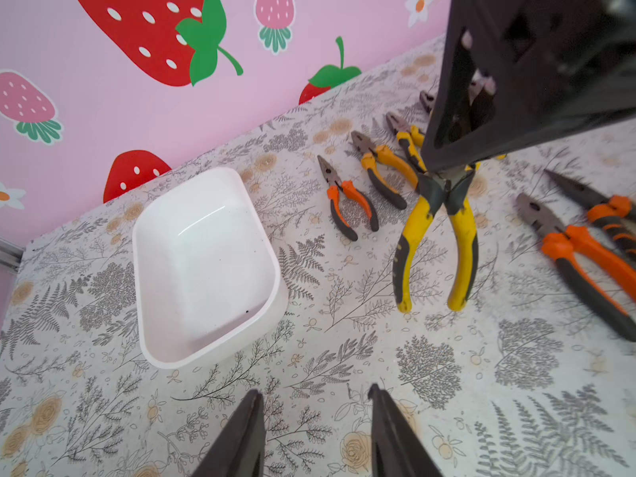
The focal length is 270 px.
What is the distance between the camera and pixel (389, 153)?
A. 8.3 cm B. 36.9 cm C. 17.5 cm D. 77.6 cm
B
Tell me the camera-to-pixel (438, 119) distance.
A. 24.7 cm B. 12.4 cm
B
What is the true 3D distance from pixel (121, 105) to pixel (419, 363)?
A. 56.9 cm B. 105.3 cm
A
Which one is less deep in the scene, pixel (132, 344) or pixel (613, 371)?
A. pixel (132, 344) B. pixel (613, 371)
B
